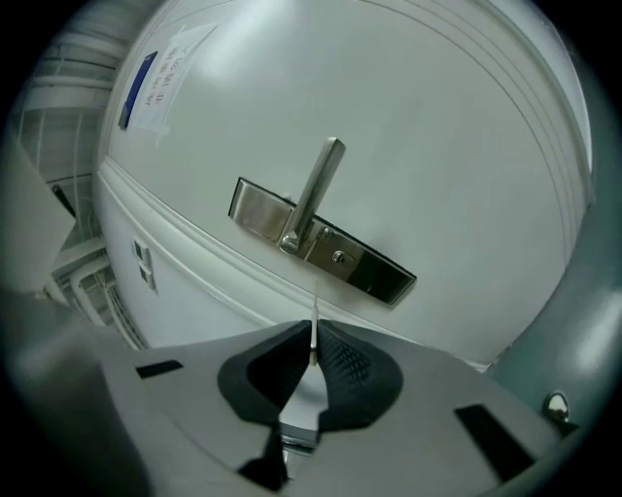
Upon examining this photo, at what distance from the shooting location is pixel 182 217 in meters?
0.25

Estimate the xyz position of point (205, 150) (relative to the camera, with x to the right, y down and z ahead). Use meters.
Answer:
(-0.188, -0.171, 0.195)

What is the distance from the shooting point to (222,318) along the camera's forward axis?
0.33 metres

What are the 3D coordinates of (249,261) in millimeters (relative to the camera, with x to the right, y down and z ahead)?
(-116, 24, 256)

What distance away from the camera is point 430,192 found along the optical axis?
170 mm

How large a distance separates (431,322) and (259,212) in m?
0.40

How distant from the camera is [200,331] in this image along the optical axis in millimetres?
392

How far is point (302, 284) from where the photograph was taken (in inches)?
10.04

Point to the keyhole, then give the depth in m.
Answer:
(336, 257), 0.215 m

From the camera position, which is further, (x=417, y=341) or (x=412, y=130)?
(x=417, y=341)

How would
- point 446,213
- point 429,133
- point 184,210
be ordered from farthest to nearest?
point 184,210 > point 446,213 > point 429,133

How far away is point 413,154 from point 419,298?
0.24m

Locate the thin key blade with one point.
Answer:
(314, 326)

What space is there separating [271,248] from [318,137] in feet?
0.60

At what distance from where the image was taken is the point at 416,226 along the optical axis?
19.0 cm

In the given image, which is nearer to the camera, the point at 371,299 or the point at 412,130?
the point at 412,130

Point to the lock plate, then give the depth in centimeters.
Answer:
(374, 274), 21.7 centimeters

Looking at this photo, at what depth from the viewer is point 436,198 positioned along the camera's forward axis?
171mm

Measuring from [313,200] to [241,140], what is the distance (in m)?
0.17

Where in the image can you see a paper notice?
(158,69)

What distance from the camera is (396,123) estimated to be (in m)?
0.14
